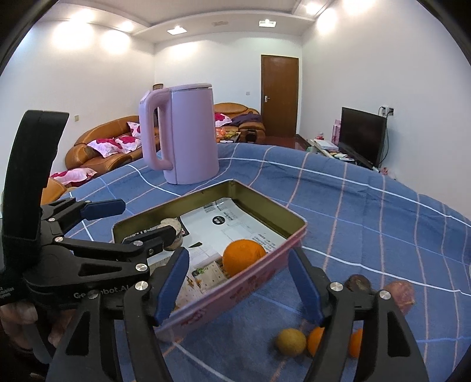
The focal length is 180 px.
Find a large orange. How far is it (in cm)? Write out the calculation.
Pixel: (241, 254)
Endpoints: (223, 266), (257, 242)
Size in the image = sqrt((257 - 223)**2 + (266 - 242)**2) = 42 px
True size ~ 4.3 cm
Distance = focal length * true size / size in the image = 180 * 4.3 / 42 = 18.4 cm
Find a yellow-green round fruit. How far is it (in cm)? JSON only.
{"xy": [290, 342], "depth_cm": 10.8}
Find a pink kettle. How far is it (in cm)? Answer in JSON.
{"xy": [187, 130], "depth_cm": 33.0}
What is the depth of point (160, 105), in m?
0.28
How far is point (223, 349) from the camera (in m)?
0.12
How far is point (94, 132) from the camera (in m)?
1.79
